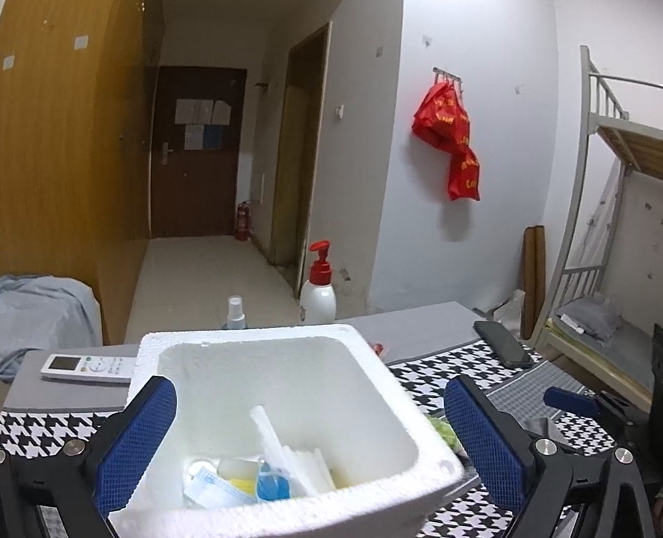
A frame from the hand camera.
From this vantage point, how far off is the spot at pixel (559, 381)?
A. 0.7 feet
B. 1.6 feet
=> B
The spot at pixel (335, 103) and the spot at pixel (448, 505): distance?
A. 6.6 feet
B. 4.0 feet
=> A
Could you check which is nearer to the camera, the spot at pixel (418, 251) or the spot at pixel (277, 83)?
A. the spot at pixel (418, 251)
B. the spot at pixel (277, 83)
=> A
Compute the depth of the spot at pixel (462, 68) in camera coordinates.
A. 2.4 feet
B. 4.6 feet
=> B
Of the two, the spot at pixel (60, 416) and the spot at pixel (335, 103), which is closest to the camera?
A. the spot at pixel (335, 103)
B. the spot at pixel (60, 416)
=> B
